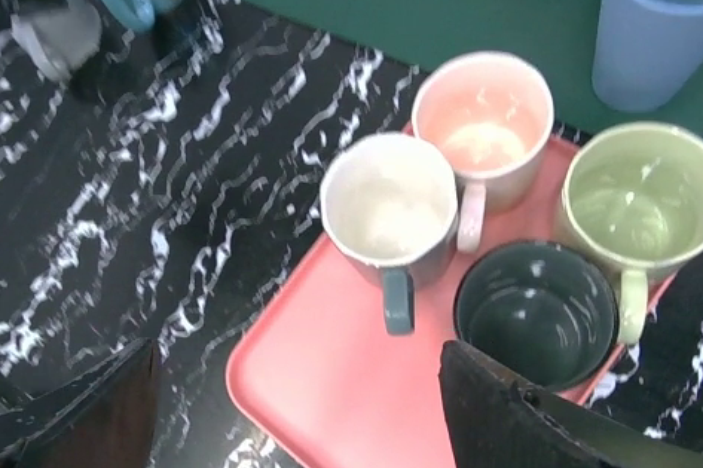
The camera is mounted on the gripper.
**Does moving the green mug at (648, 189) rightward, as the camera sees it, eat into the gap between it and the pink mug at (483, 107)?**
No.

**To close the sideways distance to the pink mug at (483, 107), should the arm shift right or left as seen by the wrist camera?**
Right.

